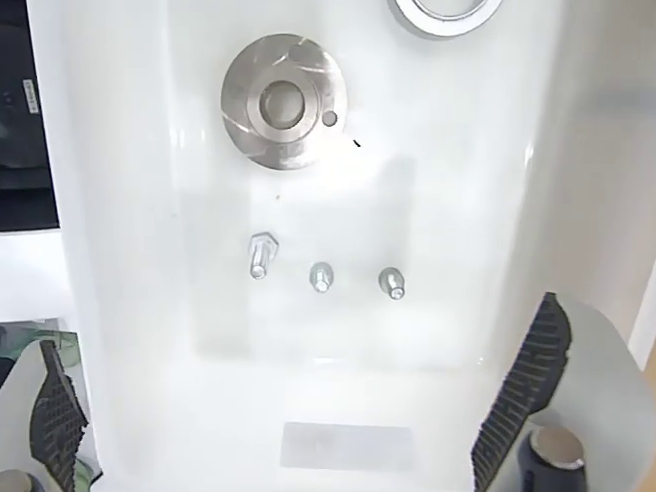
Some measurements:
**Question:** Across, is the flange near [283, 101] bigger than 100 mm?
**Answer:** No

**Question:** From this vantage point, how far off is the tray near [493, 204]? Roughly is fine.
**Answer:** 235 mm

**Question:** If I'm looking through this camera, how far away is the flange near [283, 101]? Roughly is fine.
**Answer:** 200 mm

